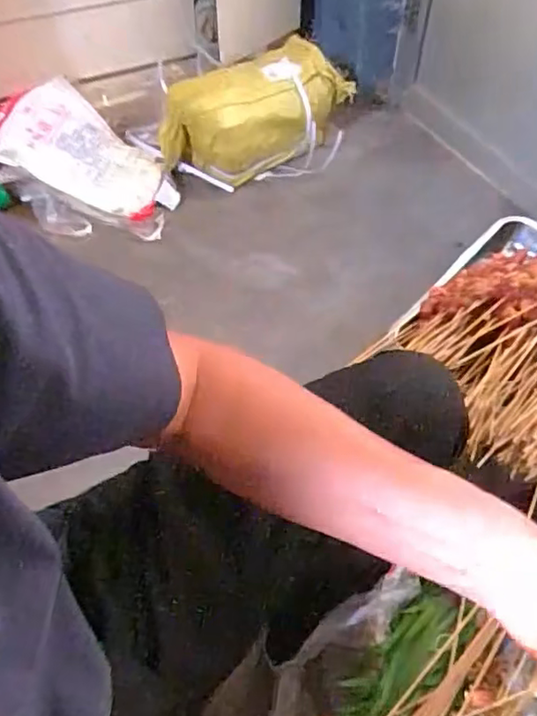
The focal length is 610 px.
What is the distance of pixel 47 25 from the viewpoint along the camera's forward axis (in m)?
1.209

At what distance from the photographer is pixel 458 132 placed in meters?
1.441

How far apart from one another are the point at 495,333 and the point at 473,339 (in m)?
0.026

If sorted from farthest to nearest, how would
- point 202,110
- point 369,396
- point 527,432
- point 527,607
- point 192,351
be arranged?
point 202,110
point 527,432
point 369,396
point 192,351
point 527,607

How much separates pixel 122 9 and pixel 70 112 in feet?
0.741

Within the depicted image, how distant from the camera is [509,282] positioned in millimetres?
677

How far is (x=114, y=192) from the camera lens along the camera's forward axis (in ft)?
4.131

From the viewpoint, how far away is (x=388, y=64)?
5.059 ft

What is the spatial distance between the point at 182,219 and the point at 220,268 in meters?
0.185

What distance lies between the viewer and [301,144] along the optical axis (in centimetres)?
134.4

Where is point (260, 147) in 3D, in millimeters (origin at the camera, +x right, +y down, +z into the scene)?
(-10, -432, 1272)

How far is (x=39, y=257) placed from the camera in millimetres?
281

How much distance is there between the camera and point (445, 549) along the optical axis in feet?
1.072

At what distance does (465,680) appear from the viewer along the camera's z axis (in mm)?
517

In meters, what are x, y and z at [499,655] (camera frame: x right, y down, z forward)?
(0.215, 0.275, 0.547)

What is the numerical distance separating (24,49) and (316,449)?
1177mm

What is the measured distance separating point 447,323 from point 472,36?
105.3cm

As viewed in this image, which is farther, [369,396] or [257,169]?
[257,169]

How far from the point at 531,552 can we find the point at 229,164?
45.69 inches

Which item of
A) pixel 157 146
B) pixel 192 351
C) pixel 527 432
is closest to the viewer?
pixel 192 351

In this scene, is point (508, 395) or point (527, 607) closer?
point (527, 607)

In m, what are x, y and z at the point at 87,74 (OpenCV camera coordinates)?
(-0.363, -0.581, 1.306)
